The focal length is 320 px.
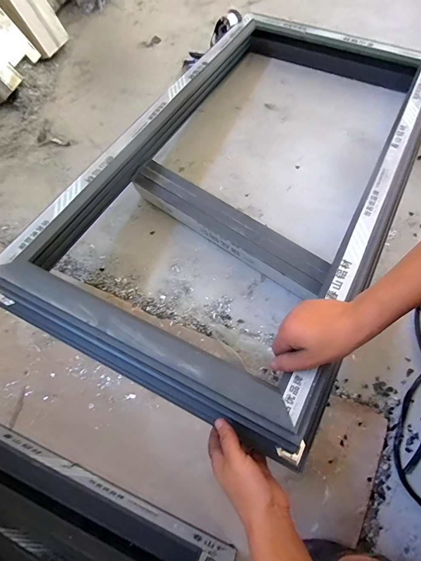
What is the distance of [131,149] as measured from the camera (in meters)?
0.63

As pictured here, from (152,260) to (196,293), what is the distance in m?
0.12

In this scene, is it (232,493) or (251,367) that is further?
(251,367)

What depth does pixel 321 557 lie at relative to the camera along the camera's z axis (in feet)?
1.38

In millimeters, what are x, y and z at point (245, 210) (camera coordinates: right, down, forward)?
(77, -150, 702)

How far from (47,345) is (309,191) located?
1.984 ft

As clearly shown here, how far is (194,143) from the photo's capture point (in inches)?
30.75

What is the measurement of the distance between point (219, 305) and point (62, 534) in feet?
1.38

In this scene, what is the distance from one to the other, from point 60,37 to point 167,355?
98.7cm

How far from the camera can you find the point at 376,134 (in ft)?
2.38

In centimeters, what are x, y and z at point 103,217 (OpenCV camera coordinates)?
(-23.1, -13.8, 74.0)

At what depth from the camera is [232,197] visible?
0.72m

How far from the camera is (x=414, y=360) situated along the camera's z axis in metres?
0.54

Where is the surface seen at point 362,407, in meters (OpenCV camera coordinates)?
(0.255, 0.213, 0.518)

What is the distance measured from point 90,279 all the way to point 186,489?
1.379 feet

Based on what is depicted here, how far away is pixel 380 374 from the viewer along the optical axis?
0.54 m

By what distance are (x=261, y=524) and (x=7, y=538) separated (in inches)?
15.26

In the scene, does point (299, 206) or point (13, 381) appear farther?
point (299, 206)

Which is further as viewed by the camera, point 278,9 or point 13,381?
point 278,9

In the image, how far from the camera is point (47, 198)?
0.78m

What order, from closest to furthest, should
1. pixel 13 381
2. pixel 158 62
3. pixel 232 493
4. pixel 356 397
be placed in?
1. pixel 232 493
2. pixel 356 397
3. pixel 13 381
4. pixel 158 62

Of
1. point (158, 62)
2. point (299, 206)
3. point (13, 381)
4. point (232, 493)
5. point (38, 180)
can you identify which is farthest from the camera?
point (158, 62)

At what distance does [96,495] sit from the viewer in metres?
0.47
